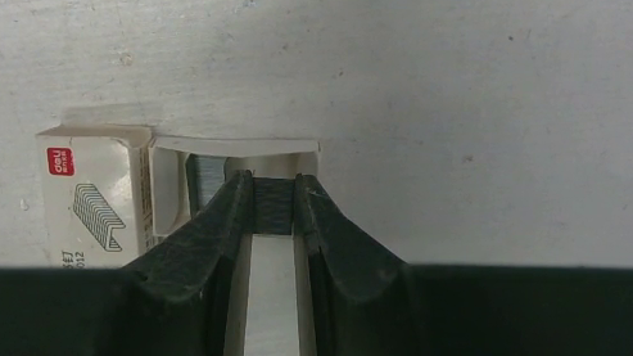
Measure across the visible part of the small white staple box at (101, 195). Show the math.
Physical size ≈ 3.2 cm
Edges: (43, 198), (150, 194)
Apparent size = √((150 - 43)² + (198 - 194)²) = 107 px
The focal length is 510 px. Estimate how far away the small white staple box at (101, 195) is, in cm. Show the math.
Distance from the camera = focal length · physical size / apparent size = 510 · 3.2 / 107 = 15.3 cm
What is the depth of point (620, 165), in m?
0.17
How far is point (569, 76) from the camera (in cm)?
16.4
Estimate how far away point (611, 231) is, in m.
0.18
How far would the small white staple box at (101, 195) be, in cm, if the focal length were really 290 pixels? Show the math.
Distance from the camera = focal length · physical size / apparent size = 290 · 3.2 / 107 = 8.7 cm
